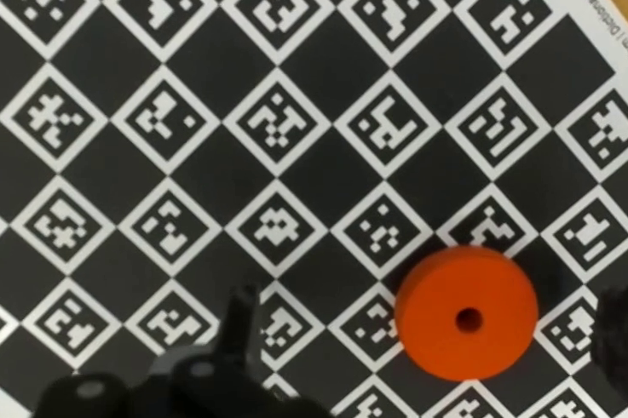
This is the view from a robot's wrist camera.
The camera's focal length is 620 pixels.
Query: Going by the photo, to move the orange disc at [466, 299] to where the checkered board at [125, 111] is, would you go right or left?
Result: left
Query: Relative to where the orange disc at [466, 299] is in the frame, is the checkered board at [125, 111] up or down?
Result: up
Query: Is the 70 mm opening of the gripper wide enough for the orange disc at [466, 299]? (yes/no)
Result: Yes.
